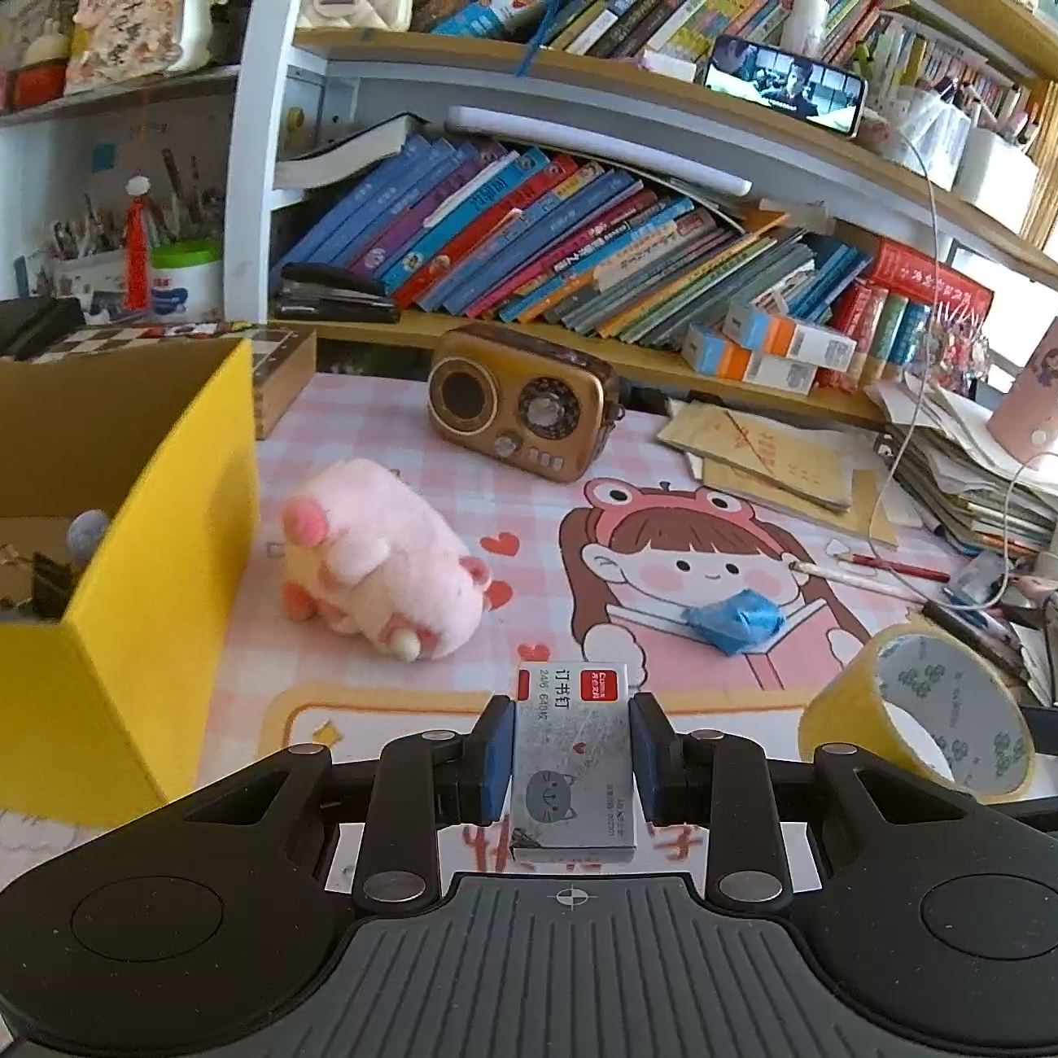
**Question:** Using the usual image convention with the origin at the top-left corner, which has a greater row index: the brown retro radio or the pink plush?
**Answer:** The pink plush

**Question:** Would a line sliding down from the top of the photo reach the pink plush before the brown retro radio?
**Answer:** No

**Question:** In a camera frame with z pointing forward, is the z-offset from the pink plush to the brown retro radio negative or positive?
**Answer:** Positive

